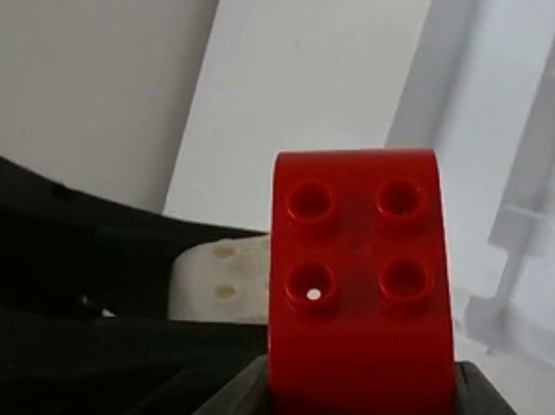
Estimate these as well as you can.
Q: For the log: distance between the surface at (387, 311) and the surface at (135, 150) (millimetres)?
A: 703 millimeters or so.
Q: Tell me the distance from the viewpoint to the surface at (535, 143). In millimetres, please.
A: Somewhere near 420 millimeters.
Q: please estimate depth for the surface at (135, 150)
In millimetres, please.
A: Maybe 806 millimeters.
